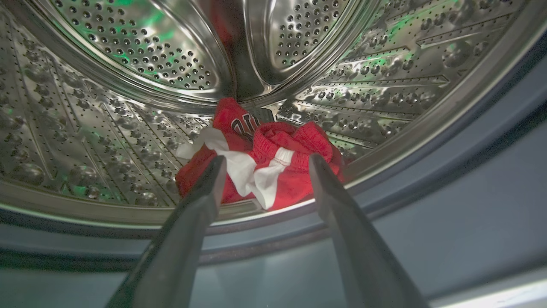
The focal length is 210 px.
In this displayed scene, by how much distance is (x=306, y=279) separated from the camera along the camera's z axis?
0.152 metres

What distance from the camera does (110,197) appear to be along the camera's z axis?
18.0 cm

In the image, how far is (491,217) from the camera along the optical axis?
0.106 meters

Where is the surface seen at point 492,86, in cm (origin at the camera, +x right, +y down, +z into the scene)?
(13.2, -3.8, 11.8)

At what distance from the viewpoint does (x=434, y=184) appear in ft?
0.446

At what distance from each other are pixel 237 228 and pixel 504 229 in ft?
0.581

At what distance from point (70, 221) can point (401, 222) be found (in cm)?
22.5

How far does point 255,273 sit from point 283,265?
2.2 centimetres

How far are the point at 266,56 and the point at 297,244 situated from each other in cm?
33.9

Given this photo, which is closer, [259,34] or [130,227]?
[130,227]

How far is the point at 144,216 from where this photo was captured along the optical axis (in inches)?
6.73

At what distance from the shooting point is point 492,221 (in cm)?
10.6

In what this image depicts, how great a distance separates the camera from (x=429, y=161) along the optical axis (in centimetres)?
14.2

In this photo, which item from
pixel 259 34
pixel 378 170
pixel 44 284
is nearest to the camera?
pixel 44 284

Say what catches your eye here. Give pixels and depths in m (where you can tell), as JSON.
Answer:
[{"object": "clothes", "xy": [295, 141]}, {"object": "grey door seal", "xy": [448, 171], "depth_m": 0.131}]

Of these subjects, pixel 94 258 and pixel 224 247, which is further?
pixel 224 247

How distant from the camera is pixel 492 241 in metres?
0.104

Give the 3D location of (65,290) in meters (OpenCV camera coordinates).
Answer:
(-0.117, 0.080, 0.111)
